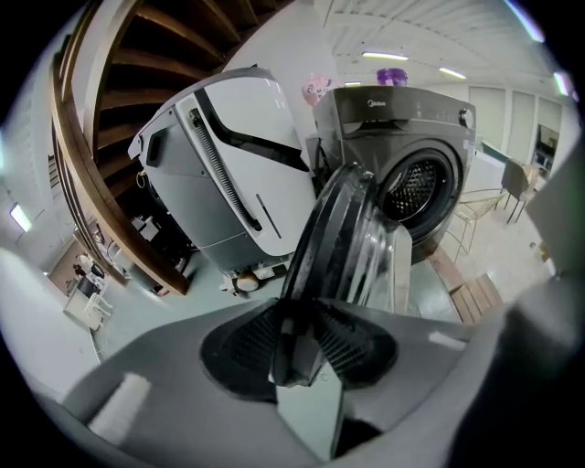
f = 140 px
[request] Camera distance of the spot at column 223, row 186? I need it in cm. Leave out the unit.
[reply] 45.7
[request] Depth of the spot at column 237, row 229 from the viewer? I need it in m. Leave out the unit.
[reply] 0.570
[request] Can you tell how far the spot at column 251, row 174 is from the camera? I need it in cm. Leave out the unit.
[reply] 46.1
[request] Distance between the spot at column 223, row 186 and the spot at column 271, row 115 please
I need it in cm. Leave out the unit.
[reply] 30.6
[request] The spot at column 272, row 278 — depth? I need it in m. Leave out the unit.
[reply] 0.903
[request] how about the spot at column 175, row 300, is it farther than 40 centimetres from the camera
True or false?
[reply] true
